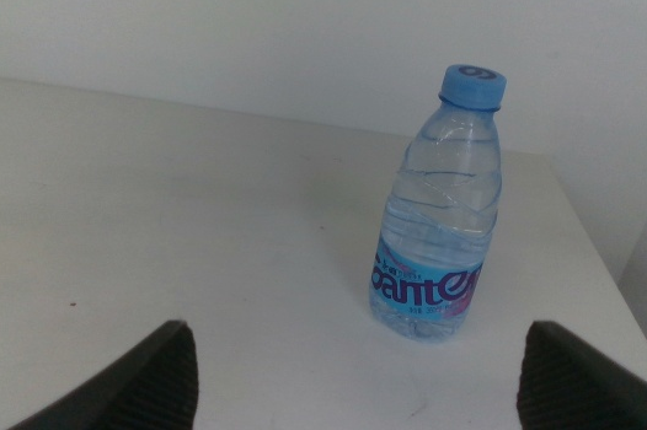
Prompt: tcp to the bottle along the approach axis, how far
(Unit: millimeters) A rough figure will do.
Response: 182 millimeters

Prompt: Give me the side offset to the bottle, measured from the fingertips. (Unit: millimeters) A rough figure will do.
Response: 52 millimeters right

